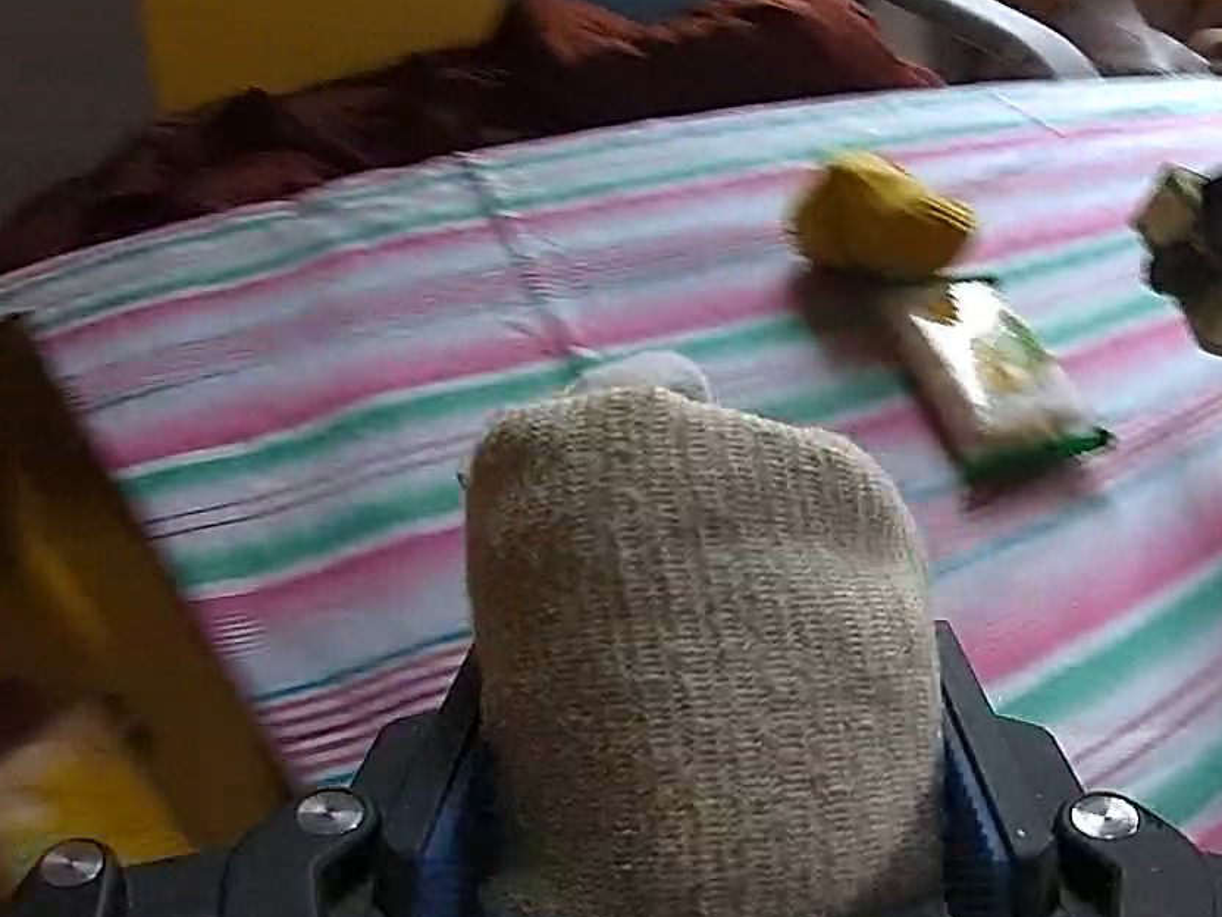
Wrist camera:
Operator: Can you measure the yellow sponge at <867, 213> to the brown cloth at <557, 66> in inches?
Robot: about 17.0 inches
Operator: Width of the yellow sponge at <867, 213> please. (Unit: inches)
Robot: about 1.8 inches
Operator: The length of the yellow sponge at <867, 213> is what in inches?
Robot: about 2.6 inches
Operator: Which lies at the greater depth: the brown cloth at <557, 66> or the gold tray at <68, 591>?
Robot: the brown cloth
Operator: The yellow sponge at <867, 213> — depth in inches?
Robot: about 13.8 inches
